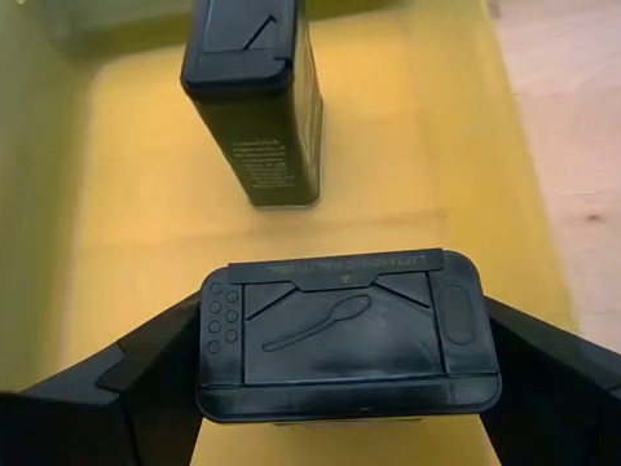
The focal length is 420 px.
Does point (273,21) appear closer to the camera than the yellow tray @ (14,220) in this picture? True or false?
true
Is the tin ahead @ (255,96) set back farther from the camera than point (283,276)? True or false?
true
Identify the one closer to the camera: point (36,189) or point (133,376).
Going with point (133,376).
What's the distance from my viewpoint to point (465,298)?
About 83 mm from the camera.
